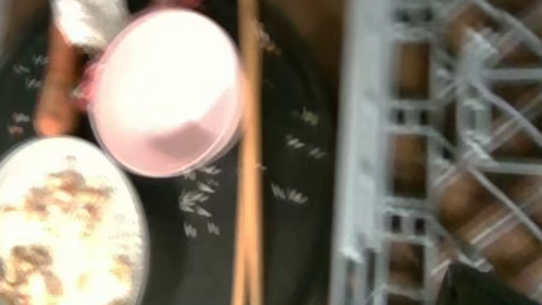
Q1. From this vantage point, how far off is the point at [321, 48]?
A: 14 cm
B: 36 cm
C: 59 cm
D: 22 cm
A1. B

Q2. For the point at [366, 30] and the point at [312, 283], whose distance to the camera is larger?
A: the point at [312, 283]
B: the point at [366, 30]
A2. A

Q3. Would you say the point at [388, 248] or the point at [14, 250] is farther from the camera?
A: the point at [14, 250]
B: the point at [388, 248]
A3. A

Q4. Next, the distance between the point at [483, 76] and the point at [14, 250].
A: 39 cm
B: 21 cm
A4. A

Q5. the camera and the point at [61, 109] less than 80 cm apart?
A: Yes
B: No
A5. A

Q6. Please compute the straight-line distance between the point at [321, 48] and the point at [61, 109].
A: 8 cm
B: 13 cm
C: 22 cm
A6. C

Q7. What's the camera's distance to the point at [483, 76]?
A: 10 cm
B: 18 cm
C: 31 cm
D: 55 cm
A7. C

